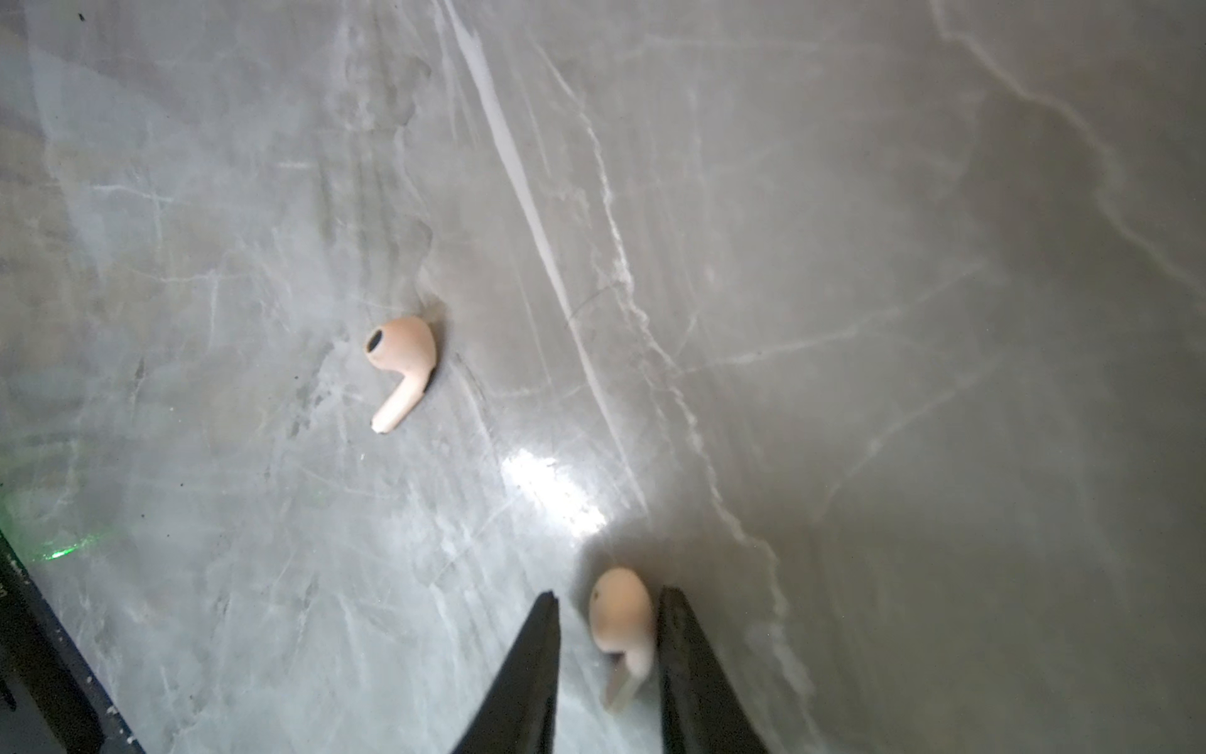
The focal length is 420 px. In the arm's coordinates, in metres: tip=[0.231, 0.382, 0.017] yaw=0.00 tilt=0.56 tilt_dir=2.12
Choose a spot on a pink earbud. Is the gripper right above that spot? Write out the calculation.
Pink earbud: pixel (620, 614)
Going straight down, the gripper lands at: (602, 617)
Offset right in the picture ≈ 0.004 m
Offset up in the picture ≈ 0.003 m
Picture right, in the arm's axes = (cos(yaw), sin(yaw)) = (cos(0.00), sin(0.00)) = (1.000, 0.000)
Picture up, in the arm's axes = (-sin(yaw), cos(yaw)) = (0.000, 1.000)
Move = offset right × picture right + offset up × picture up = 0.004 × (1.000, 0.000) + 0.003 × (0.000, 1.000) = (0.004, 0.003) m
Goal = tip + move = (0.231, 0.382) + (0.004, 0.003) = (0.235, 0.385) m
Distance to move = √(0.004² + 0.003²) = 0.005 m
Lined up (within 0.02 m)? 0.005 < 0.02, so yes
